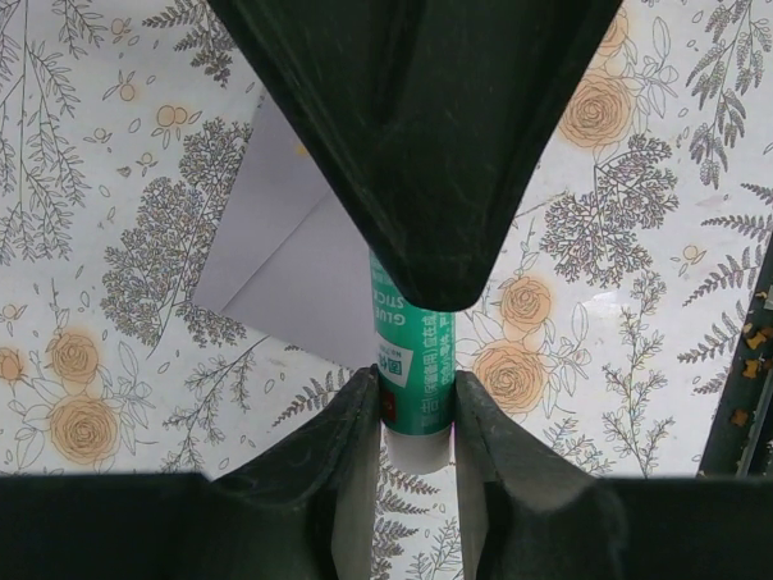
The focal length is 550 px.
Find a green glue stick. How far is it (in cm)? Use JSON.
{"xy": [414, 329], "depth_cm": 12.2}
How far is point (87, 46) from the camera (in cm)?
28.7
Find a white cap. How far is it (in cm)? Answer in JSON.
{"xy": [417, 451], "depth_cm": 13.9}
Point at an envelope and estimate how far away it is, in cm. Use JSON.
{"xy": [286, 274], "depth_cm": 29.3}
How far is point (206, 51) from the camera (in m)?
0.286
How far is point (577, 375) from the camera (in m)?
0.294
